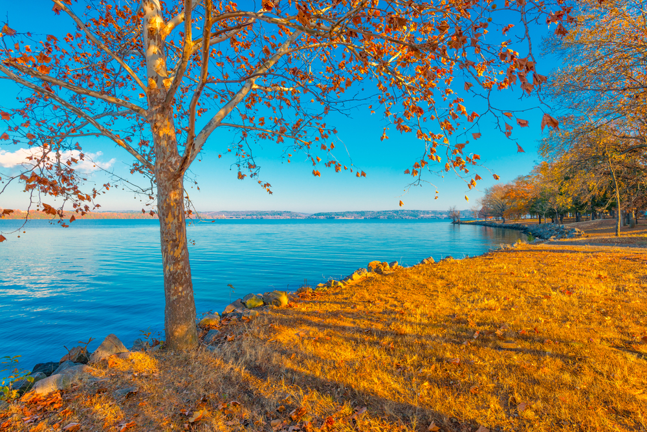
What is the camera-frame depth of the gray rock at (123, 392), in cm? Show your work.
Opposite edges: (113, 394), (137, 390)
Real span across the view: about 34.6 cm
Span in the image = sqrt((137 - 113)^2 + (394 - 390)^2) = 24 px
Focal length: about 270 px
Distance from the camera = focal length * real span / span in the image = 270 * 34.6 / 24 = 389.2 cm
